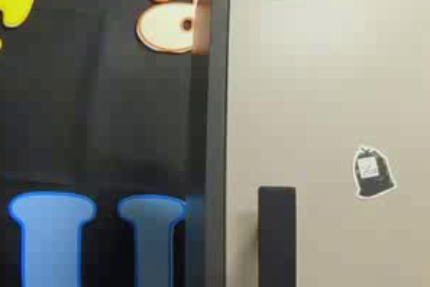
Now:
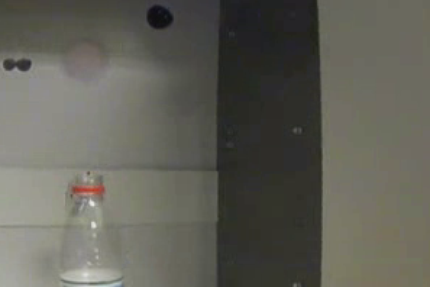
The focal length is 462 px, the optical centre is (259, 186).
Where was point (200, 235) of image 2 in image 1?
hidden
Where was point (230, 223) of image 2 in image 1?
hidden
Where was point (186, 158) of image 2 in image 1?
hidden
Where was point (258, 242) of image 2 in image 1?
out of view
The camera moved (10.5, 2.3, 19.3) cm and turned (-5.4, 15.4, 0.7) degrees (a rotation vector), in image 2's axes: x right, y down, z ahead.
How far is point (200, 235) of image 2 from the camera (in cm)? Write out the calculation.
In image 1: hidden, so can't triangulate
Depth ≈ 61.8 cm
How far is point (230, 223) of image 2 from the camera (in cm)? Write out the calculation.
In image 1: hidden, so can't triangulate
Depth ≈ 58.2 cm
